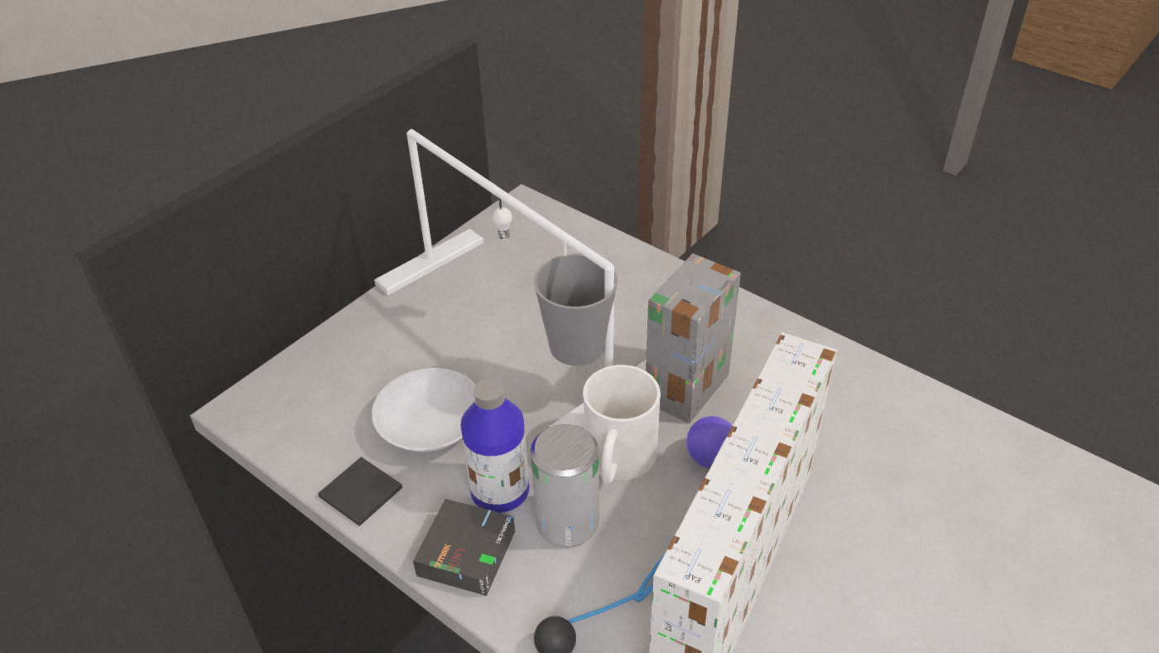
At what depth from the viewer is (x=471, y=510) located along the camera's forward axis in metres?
1.046

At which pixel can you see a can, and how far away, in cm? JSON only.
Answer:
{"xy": [565, 484], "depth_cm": 97.0}

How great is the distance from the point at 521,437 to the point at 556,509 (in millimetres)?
80

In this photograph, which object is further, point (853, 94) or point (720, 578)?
point (853, 94)

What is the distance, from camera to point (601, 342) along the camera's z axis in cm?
110.3

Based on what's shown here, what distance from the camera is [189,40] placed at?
12.352ft

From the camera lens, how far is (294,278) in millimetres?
1337

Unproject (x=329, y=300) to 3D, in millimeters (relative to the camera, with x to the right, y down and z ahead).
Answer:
(-347, -36, 1409)

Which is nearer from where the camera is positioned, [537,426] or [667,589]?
[667,589]

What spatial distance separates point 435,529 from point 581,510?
153 mm

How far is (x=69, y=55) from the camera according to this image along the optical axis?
3.644m

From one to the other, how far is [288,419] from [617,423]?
1.314ft

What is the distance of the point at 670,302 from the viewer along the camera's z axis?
3.524ft

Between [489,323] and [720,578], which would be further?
[489,323]

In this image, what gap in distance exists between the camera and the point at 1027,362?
2.514 meters

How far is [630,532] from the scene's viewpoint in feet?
3.465

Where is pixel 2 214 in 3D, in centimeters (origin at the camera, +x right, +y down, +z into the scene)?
(-172.8, -33.6, 304.2)

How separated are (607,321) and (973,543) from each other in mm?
439

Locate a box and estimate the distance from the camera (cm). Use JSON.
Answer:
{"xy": [691, 335], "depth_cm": 107.2}
